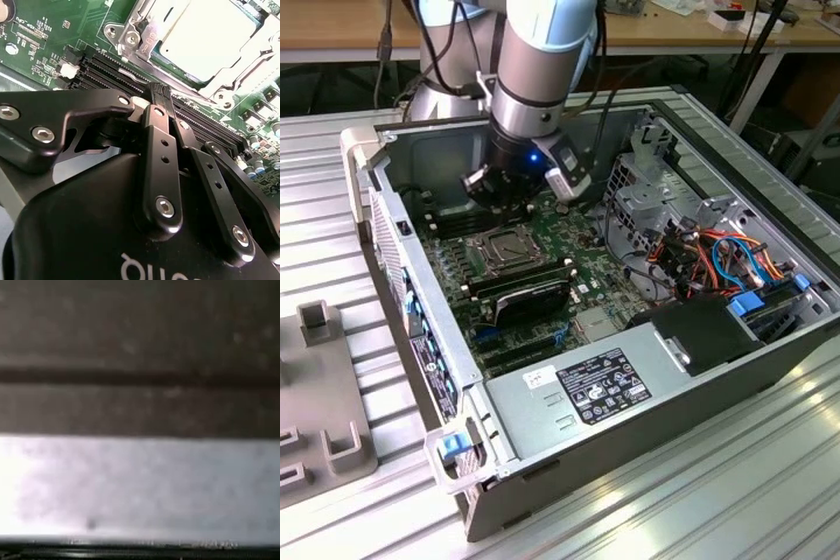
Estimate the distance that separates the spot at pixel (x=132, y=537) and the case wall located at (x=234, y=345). Around 1.4 cm
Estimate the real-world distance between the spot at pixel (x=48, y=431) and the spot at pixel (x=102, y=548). Around 15.7 cm
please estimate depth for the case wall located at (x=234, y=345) Around 3.0 cm
